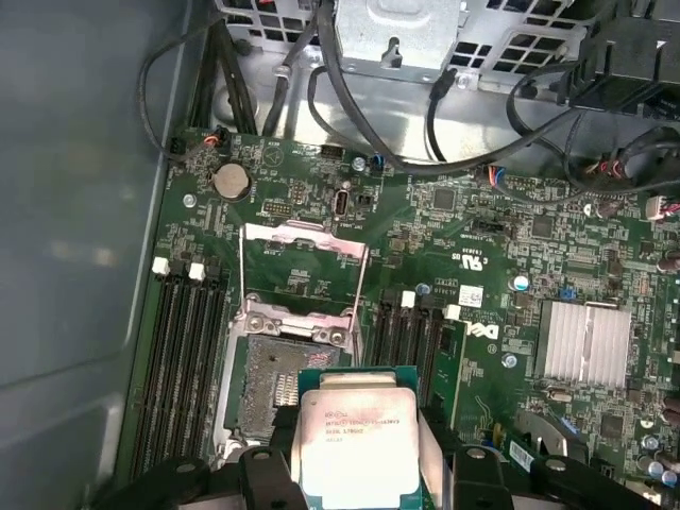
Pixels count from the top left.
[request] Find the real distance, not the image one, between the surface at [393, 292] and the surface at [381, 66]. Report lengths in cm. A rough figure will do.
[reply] about 11 cm
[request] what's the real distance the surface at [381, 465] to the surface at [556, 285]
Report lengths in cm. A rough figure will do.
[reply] about 15 cm
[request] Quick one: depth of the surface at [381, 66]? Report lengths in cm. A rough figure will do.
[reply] about 17 cm
